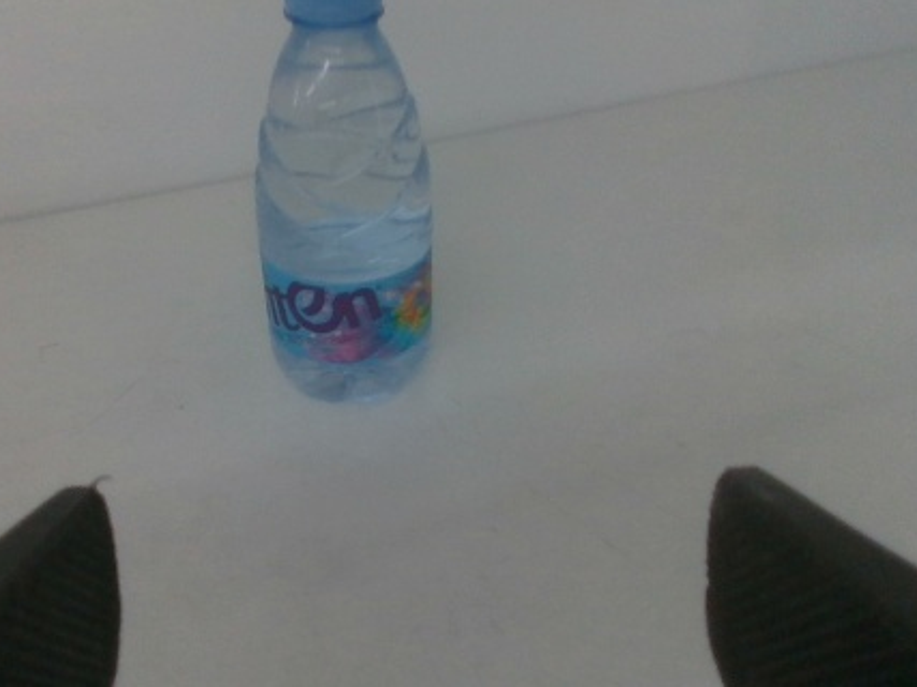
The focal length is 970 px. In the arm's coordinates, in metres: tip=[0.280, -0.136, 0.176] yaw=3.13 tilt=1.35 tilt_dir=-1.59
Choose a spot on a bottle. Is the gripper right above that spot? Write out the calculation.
Bottle: at (342, 174)
Spot straight below the gripper: below the image
Offset right in the image: about -0.013 m
Offset up in the image: about 0.213 m
Image right, in the arm's axes = (cos(yaw), sin(yaw)) = (cos(3.13), sin(3.13)) = (-1.000, 0.012)
Image up, in the arm's axes = (-sin(yaw), cos(yaw)) = (-0.012, -1.000)
Move = offset right * image right + offset up * image up = -0.013 * (-1.000, 0.012) + 0.213 * (-0.012, -1.000) = (0.010, -0.213) m
New position = tip + move = (0.280, -0.136) + (0.010, -0.213) = (0.290, -0.349) m
Distance to move = sqrt(0.010^2 + (-0.213)^2) = 0.213 m
Lined up (within 0.02 m)? 0.213 >= 0.02, so no
